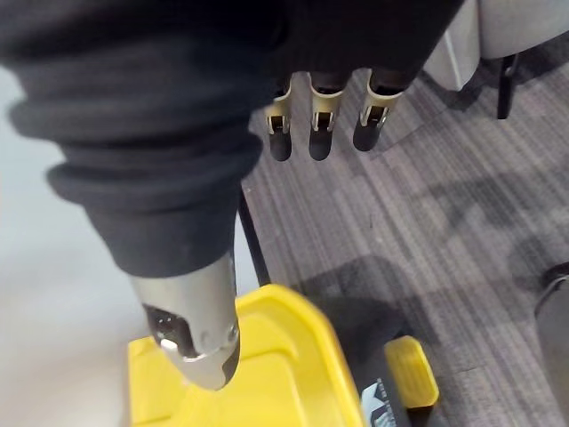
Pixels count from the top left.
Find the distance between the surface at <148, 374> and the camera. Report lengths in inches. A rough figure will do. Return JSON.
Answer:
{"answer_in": 13}
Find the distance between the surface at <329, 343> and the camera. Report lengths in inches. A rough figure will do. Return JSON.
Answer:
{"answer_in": 9}
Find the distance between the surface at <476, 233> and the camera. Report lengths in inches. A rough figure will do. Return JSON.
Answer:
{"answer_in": 20}
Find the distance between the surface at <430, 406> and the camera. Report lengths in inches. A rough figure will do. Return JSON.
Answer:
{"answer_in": 19}
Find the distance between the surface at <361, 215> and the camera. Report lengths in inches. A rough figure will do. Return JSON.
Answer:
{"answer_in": 26}
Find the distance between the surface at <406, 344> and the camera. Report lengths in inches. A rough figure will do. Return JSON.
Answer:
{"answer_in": 20}
